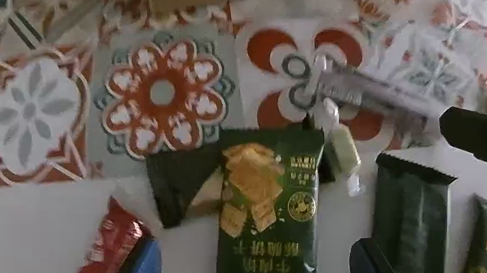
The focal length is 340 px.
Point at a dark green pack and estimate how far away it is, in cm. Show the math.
Position in the image: (266, 260)
Opposite edges: (220, 212), (314, 216)
Size in pixels = √((314 − 220)² + (216 − 212)²) = 94 px
Physical size ≈ 4.4 cm
Distance from the camera = focal length × physical size / size in pixels = 340 × 4.4 / 94 = 15.9 cm
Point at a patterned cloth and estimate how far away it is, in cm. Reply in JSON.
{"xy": [29, 62], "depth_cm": 18.8}
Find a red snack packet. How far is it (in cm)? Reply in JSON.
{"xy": [120, 230], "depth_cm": 14.5}
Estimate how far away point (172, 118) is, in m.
0.183
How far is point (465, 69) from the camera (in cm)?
21.5
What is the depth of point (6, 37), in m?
0.193
